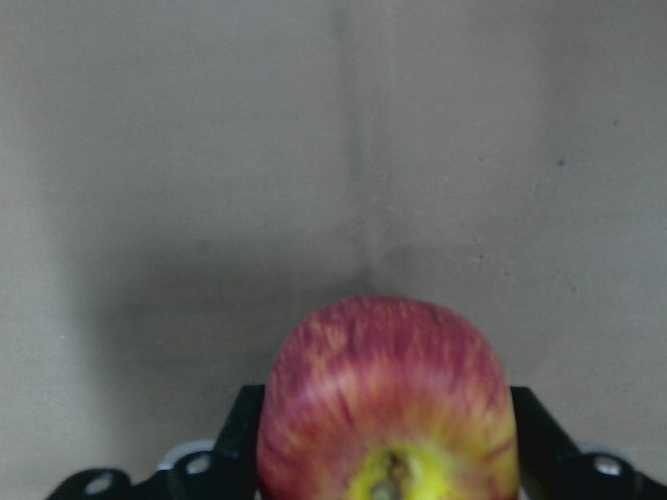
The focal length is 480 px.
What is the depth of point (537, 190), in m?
0.146
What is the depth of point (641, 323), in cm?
15.3
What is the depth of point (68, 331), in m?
0.160
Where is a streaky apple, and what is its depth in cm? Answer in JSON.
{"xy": [388, 406], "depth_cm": 10.5}
